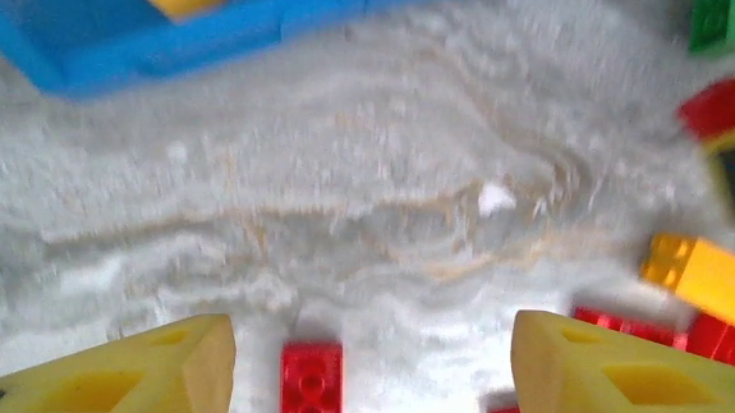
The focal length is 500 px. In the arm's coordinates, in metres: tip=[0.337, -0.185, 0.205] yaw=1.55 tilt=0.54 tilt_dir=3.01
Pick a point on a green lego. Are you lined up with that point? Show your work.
Green lego: pixel (729, 22)
Going straight down, the gripper lands at: (350, 245)
Gap right in the image ≈ 0.203 m
Gap up in the image ≈ 0.118 m
Image right, in the arm's axes = (cos(yaw), sin(yaw)) = (cos(1.55), sin(1.55)) = (0.021, 1.000)
Image up, in the arm's axes = (-sin(yaw), cos(yaw)) = (-1.000, 0.021)
Move = gap right * image right + gap up * image up = 0.203 * (0.021, 1.000) + 0.118 * (-1.000, 0.021) = (-0.114, 0.205) m
Target = tip + move = (0.337, -0.185) + (-0.114, 0.205) = (0.223, 0.020) m
Length of the move = sqrt((-0.114)^2 + 0.205^2) = 0.235 m
Lined up (within 0.02 m)? 0.235 >= 0.02, so no
